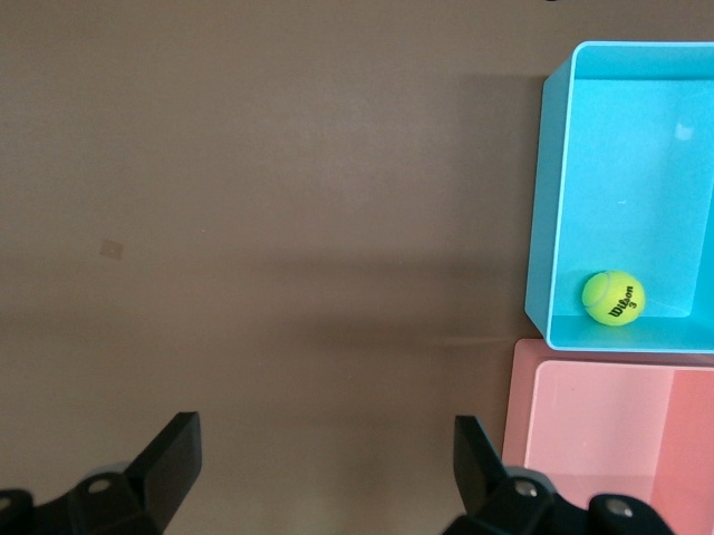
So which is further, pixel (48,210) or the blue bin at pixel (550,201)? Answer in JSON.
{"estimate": "pixel (48,210)"}
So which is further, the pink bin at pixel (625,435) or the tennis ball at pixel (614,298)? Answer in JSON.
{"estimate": "pink bin"}
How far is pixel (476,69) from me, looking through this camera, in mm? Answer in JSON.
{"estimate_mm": 521}
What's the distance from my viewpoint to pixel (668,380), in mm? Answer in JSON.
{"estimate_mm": 583}
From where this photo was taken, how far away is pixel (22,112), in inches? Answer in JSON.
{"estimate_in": 21.6}
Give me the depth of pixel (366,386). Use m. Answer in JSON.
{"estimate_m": 0.601}
